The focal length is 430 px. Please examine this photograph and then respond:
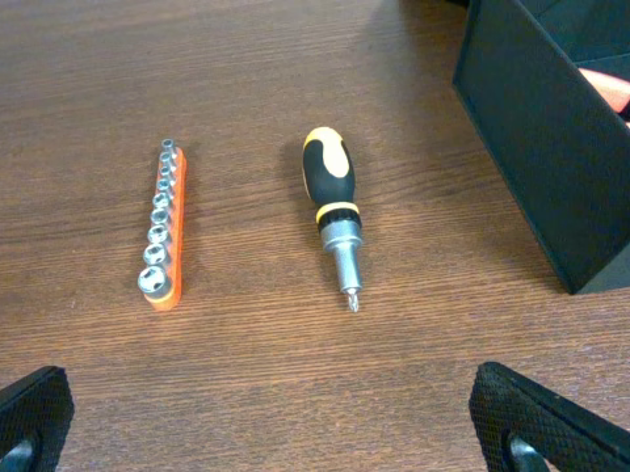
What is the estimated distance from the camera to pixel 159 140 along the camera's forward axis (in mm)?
313

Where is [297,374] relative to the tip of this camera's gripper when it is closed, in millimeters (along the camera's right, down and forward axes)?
(1, 35, 116)

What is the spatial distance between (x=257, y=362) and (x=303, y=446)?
45 millimetres

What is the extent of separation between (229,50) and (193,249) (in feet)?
0.697

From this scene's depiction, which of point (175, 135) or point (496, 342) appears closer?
point (496, 342)

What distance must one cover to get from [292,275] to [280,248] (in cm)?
2.0

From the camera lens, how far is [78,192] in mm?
287

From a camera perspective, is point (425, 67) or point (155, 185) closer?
point (155, 185)

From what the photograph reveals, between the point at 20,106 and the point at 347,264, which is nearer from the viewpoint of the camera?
the point at 347,264

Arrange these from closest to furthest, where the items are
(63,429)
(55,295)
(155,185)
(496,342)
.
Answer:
(63,429)
(496,342)
(55,295)
(155,185)

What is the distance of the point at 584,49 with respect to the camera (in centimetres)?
32.1

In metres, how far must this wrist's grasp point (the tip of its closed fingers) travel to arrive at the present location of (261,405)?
0.119

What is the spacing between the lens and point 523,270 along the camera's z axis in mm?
239

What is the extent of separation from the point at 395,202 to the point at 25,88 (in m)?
0.347

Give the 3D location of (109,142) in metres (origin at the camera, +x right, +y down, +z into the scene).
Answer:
(-0.159, -0.073, 0.315)

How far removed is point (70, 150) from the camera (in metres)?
0.313

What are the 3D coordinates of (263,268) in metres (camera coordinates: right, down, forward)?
(-0.030, 0.019, 0.246)

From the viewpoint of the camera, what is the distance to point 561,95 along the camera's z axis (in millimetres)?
213

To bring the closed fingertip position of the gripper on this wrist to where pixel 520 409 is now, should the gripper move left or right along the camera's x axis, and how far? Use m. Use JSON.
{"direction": "right", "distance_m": 0.048}

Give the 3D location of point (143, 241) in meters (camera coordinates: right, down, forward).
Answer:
(-0.108, 0.004, 0.260)

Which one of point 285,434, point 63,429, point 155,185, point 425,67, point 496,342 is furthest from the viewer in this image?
point 425,67

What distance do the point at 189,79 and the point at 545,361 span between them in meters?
0.323

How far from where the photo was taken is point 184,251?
255mm

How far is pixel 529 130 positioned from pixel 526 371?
127 mm

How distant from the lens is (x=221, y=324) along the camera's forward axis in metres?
0.227

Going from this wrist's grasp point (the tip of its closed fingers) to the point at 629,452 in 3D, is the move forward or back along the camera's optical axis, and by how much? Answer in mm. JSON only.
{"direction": "back", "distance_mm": 33}

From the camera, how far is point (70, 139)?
1.050 feet
